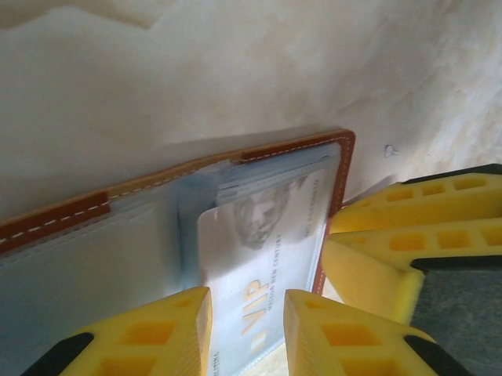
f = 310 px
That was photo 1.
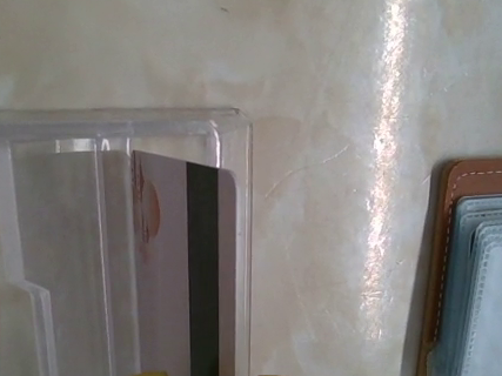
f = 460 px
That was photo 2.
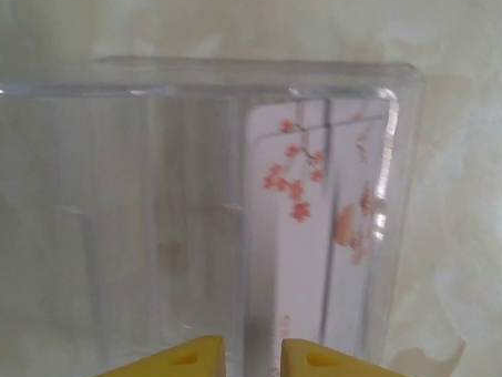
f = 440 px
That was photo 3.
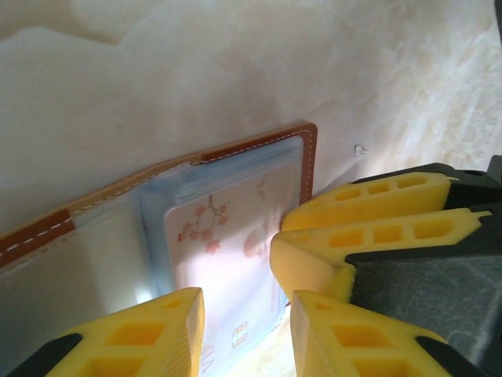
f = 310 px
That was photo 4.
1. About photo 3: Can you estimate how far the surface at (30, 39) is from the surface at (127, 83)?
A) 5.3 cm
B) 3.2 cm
B)
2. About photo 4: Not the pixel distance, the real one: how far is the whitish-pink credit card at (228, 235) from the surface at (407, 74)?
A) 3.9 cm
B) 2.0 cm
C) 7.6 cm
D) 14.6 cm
D)
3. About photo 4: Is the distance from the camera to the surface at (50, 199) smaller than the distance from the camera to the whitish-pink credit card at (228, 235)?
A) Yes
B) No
A)
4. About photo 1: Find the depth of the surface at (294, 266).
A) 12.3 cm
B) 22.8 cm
A)
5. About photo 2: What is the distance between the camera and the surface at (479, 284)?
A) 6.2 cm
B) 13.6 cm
B)
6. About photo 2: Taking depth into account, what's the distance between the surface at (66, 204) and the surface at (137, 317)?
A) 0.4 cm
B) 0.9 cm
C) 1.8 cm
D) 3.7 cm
D)
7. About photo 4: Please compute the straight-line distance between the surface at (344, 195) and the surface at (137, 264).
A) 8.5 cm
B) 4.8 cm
A)
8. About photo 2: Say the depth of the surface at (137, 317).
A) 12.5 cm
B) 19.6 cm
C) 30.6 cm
A)
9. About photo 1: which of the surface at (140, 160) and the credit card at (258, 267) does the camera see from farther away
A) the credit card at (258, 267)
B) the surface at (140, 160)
A)
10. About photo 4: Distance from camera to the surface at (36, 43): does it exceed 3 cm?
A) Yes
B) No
A)
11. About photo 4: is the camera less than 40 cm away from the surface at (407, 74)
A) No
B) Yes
B)
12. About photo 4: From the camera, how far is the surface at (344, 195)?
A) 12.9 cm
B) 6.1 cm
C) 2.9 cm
A)
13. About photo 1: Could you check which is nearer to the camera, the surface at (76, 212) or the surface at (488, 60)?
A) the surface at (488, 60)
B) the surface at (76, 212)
B)
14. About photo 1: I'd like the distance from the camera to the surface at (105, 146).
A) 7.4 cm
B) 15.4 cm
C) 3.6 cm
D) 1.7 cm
A)
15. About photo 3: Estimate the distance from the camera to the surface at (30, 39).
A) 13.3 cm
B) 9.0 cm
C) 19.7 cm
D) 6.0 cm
A)
